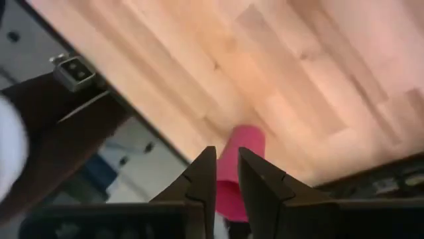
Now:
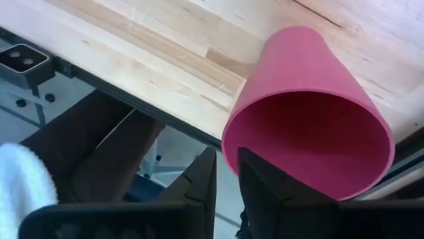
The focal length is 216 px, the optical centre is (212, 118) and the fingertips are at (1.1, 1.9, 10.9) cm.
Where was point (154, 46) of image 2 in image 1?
[174, 101]
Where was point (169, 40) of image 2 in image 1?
[184, 102]
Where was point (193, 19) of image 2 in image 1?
[203, 99]
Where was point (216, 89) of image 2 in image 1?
[198, 134]
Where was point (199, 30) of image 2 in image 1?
[203, 105]
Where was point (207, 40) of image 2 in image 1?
[206, 111]
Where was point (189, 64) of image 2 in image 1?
[189, 117]
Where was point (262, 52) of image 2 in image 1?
[233, 130]
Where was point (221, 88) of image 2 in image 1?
[201, 135]
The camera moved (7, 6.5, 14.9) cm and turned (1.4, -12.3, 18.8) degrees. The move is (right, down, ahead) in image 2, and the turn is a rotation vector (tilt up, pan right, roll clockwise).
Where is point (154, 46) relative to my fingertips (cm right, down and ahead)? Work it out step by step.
Same point in image 1: (174, 101)
Lens distortion: small
Without the rotation = (174, 101) rotated by (-1.4, 12.3, -18.8) degrees = (217, 112)
Shift in y = 112 − 46 = 66 px
Pixels from centre = 112 − 118 = -6 px
Depth = (focal length × move down − pixels from centre × move ahead) / shift = (216 × 6.5 − (-6) × 14.9) / 66 = (1404 − (-89.4)) / 66 = 1493.4 / 66 = 22.6 cm
Right of the camera = (x − centre x) × depth / focal length = (154 − 212) × 22.6 / 216 = -6.1 cm
Down from the camera = (y − centre y) × depth / focal length = (46 − 118) × 22.6 / 216 = -7.5 cm
From the fingertips = (right, down, depth) − fingertips = (-6.1, -7.5, 22.6) − (1.1, 1.9, 10.9) = (-7.2, -9.4, 11.7) cm
Between the fingers? no
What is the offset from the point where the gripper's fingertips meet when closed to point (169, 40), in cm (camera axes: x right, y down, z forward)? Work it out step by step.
Same point in image 1: (184, 102)
Lens distortion: small
Without the rotation = (184, 102) rotated by (-1.4, 12.3, -18.8) degrees = (227, 110)
Shift in y = 110 − 40 = 70 px
Pixels from centre = 110 − 118 = -8 px
Depth = (focal length × move down − pixels from centre × move ahead) / shift = (216 × 6.5 − (-8) × 14.9) / 70 = (1404 − (-119.2)) / 70 = 1523.2 / 70 = 21.8 cm
Right of the camera = (x − centre x) × depth / focal length = (169 − 212) × 21.8 / 216 = -4.3 cm
Down from the camera = (y − centre y) × depth / focal length = (40 − 118) × 21.8 / 216 = -7.9 cm
From the fingertips = (right, down, depth) − fingertips = (-4.3, -7.9, 21.8) − (1.1, 1.9, 10.9) = (-5.4, -9.8, 10.9) cm
Between the fingers? no
